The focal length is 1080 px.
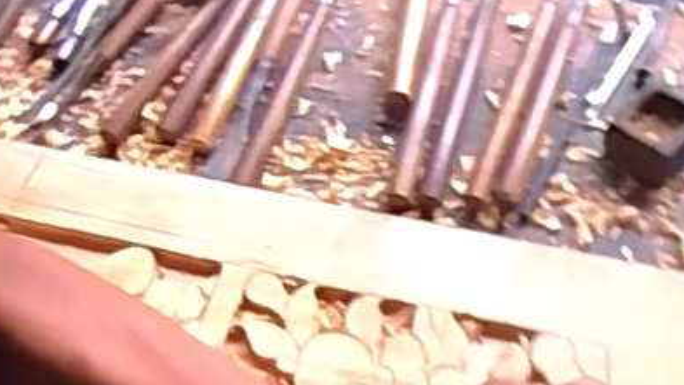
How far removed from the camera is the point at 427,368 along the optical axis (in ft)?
1.800

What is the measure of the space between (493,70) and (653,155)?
0.125 meters

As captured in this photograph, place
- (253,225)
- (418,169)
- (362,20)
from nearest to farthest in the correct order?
(253,225) < (418,169) < (362,20)

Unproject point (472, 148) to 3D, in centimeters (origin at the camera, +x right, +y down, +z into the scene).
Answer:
(8.5, -2.8, 69.7)

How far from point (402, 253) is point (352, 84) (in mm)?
187

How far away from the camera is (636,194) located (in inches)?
25.97

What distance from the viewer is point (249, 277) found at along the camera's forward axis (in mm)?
589

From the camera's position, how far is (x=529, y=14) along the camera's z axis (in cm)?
74.2

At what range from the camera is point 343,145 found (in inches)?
27.83

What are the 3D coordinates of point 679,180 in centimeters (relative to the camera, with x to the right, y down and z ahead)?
(20.7, -0.7, 65.9)

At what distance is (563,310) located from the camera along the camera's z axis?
1.820ft

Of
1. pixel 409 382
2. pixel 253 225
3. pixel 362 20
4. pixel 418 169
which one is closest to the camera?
pixel 409 382

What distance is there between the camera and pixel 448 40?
74.9cm

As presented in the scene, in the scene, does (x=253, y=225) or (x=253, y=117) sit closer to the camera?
(x=253, y=225)

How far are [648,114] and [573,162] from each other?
5.5 centimetres

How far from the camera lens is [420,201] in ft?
2.175

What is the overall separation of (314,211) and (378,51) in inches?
7.29

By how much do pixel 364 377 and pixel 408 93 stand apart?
23.7 cm

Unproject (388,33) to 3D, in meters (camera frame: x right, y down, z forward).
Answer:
(0.034, -0.114, 0.770)

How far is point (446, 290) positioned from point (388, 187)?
0.380 ft

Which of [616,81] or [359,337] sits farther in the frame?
[616,81]

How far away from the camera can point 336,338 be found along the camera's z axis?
56.2cm

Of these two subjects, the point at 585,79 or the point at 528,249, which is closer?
the point at 528,249
